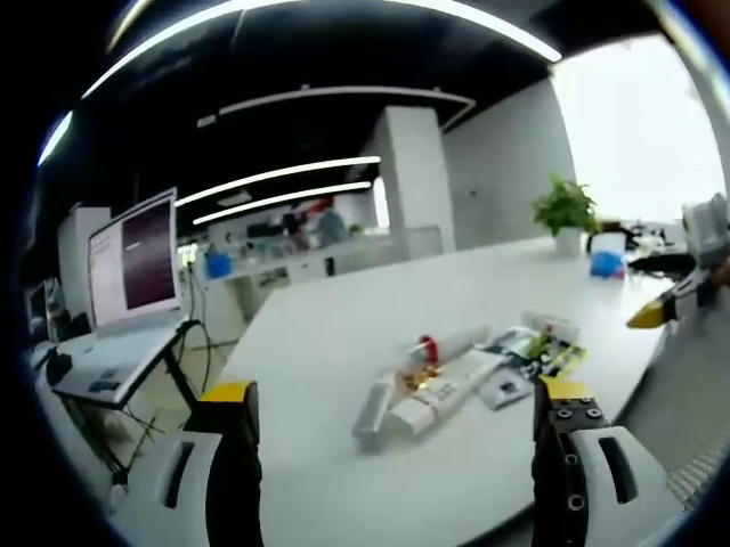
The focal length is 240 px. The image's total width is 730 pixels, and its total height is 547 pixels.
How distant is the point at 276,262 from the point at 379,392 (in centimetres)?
265.9

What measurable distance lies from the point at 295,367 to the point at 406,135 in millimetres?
2891

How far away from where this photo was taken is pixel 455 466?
0.17m

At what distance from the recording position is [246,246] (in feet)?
15.09

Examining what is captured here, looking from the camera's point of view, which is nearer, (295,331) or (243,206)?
(295,331)

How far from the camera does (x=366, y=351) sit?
1.406ft

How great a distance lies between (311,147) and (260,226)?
2.17 m

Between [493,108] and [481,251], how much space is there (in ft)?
7.61

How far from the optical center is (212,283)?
205.0 cm

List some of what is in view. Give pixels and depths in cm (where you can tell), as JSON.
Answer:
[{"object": "potted plant", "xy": [567, 211], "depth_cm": 79.6}, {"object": "small pale tube", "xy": [374, 407], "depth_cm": 24.3}, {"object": "small white bottle", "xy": [548, 325], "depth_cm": 34.6}, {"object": "white table", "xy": [343, 308], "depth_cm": 69.3}, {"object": "laptop", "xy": [127, 268]}, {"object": "small dark sachet", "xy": [499, 391], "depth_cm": 25.8}]

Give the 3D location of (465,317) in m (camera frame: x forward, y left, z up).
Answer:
(0.501, -0.166, -0.078)

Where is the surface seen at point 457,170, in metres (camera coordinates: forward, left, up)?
(3.224, -1.022, 1.636)

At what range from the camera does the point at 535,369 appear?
0.28 meters

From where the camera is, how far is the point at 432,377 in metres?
0.32

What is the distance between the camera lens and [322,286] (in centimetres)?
101.8

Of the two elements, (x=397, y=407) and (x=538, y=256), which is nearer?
(x=397, y=407)

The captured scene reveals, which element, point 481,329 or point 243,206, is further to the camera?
point 243,206

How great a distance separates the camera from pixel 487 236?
10.017ft
